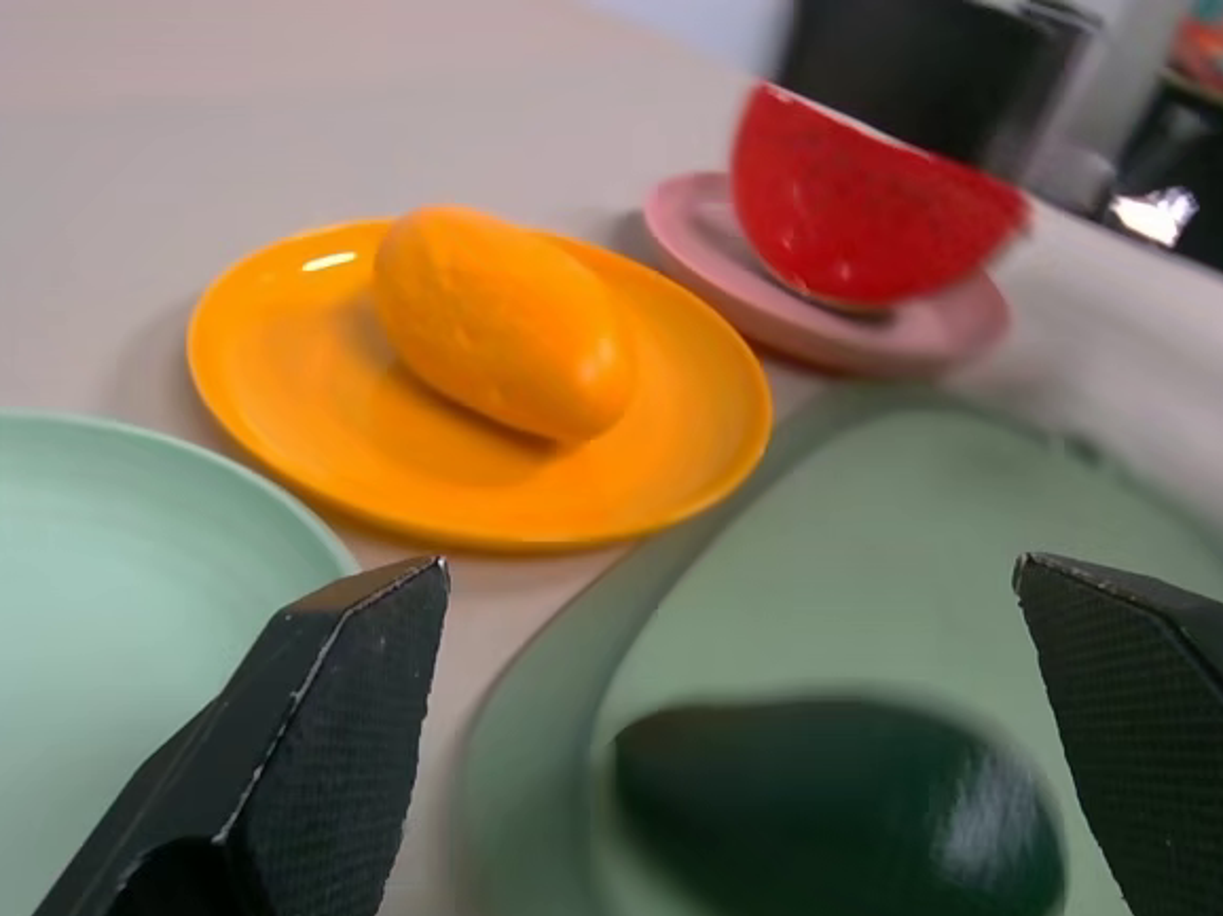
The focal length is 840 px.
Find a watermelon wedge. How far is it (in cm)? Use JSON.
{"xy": [862, 221], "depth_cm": 38.3}
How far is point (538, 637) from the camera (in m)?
0.213
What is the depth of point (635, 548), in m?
0.243
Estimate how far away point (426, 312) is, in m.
0.251
